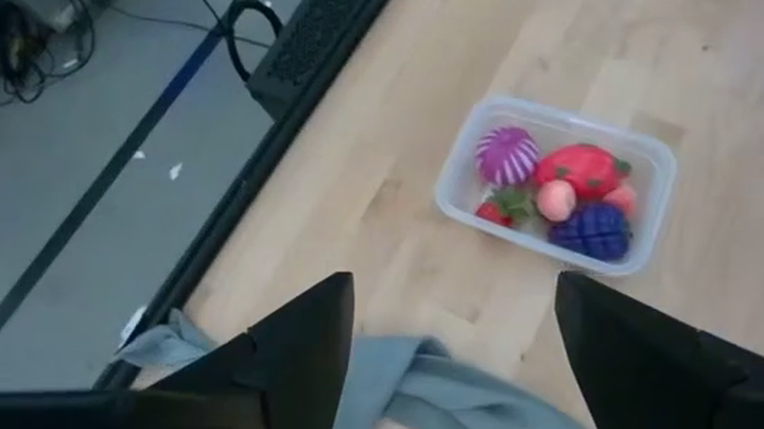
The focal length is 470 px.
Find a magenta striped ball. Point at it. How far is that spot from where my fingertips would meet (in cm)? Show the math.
Where the fingertips would meet: at (460, 296), depth: about 11.0 cm
Magenta striped ball: at (507, 148), depth: about 40.1 cm
Forward = object depth - fingertip depth = 40.1 - 11.0 = 29.1 cm
Right of the fingertips: about 6.8 cm
Down from the fingertips: about -7.6 cm
Distance = sqrt(forward^2 + right^2 + down^2) = sqrt(29.1^2 + 6.8^2 + (-7.6)^2) = 30.8 cm
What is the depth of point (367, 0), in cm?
52.4
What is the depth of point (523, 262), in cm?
40.9
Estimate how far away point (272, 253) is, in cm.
45.0
